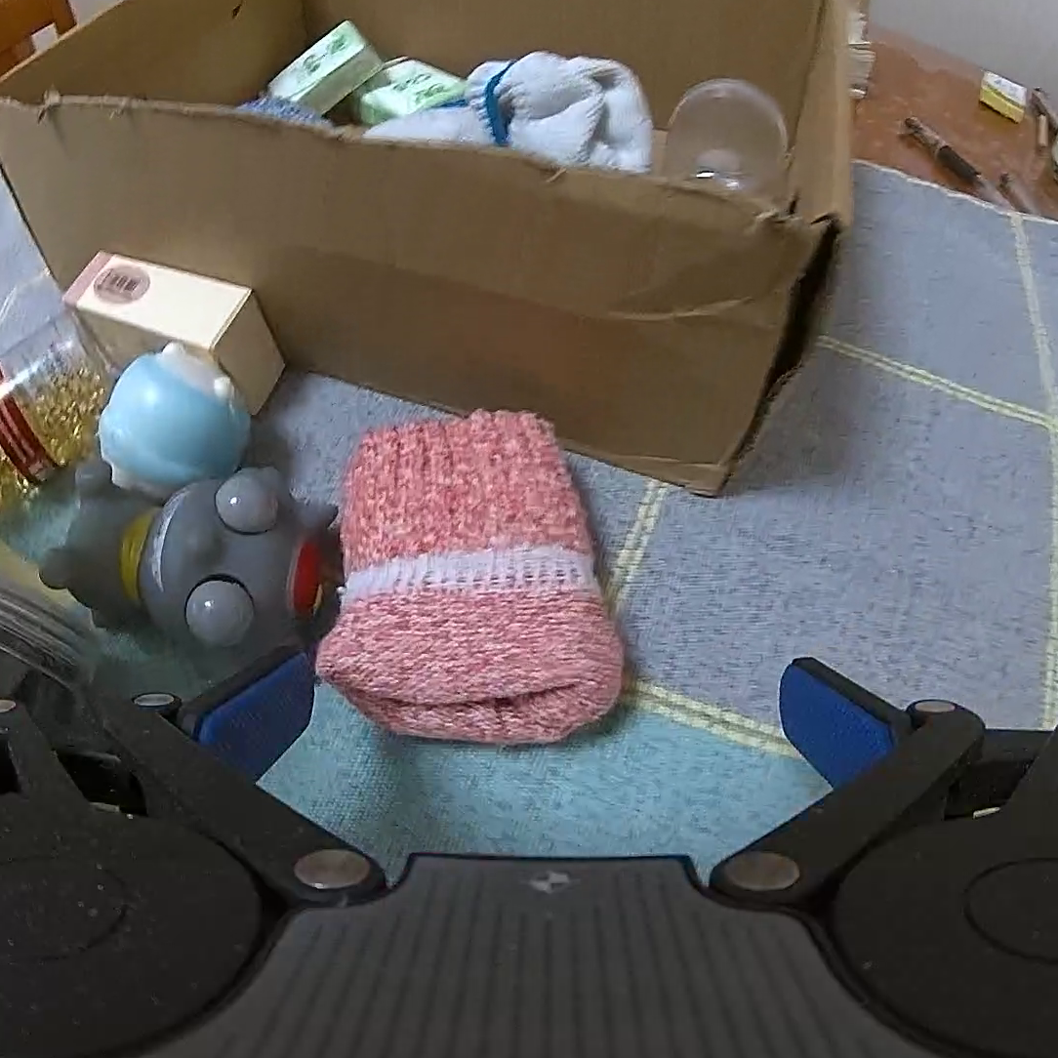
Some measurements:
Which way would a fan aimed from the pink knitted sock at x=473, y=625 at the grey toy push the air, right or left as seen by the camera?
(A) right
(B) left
B
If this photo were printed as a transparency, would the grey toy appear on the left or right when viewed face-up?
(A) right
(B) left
B
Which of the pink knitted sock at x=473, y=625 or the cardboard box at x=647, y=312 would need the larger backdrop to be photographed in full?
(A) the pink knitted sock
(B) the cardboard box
B
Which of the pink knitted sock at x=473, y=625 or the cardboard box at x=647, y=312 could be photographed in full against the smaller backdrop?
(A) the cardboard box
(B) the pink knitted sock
B
